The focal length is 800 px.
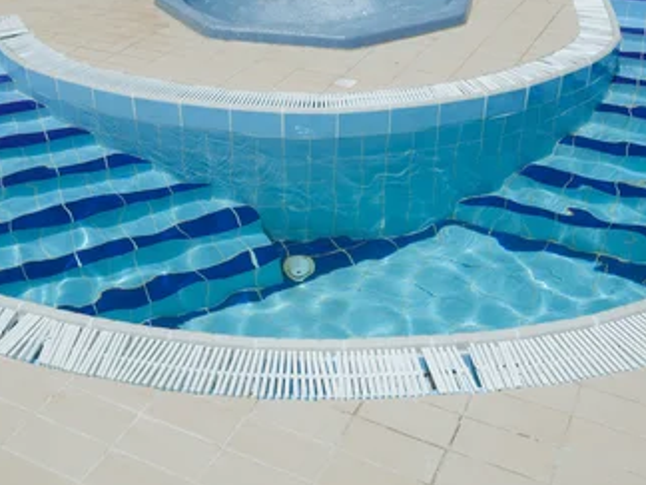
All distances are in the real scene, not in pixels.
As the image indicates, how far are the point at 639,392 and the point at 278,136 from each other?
2.41m

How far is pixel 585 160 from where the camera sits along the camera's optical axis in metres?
4.69

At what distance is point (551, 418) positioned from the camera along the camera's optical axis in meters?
2.54

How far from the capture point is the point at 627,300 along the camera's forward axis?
3.78m

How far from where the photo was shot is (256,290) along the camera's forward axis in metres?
3.89

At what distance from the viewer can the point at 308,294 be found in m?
3.85

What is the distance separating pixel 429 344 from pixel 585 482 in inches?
26.9

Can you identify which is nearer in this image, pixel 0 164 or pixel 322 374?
pixel 322 374

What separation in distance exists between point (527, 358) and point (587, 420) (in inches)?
11.9

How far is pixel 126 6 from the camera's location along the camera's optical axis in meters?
5.84

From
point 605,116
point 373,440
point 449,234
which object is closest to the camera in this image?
point 373,440

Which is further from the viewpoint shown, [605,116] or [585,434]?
[605,116]

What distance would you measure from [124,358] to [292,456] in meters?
0.72

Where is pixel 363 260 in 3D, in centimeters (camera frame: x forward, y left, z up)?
(411, -21, -9)

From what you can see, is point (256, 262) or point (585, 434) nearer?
point (585, 434)

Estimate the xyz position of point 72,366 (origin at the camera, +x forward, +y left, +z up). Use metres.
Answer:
(2.70, 0.84, -0.42)

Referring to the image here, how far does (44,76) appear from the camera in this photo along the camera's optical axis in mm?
4840

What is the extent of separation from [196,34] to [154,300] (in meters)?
2.32

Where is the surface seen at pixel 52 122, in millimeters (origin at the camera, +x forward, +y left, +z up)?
(4834, 1659, 734)

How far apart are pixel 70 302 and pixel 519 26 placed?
140 inches

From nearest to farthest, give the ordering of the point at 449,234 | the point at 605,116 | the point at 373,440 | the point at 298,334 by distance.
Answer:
1. the point at 373,440
2. the point at 298,334
3. the point at 449,234
4. the point at 605,116

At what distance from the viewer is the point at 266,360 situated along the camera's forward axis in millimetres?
2739

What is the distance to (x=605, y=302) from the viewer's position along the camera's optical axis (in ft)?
12.3
